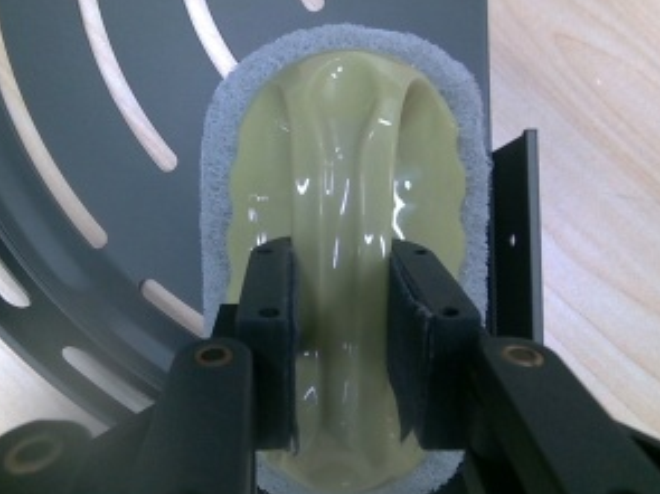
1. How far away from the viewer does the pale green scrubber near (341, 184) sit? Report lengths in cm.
It's about 10 centimeters away.
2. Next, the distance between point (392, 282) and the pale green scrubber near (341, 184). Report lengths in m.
~0.02 meters
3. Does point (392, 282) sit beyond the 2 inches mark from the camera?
yes
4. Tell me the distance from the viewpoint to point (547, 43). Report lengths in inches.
7 inches from the camera.
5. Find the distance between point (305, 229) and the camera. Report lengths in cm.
Estimated at 10 centimeters.
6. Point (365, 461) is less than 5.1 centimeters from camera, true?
no
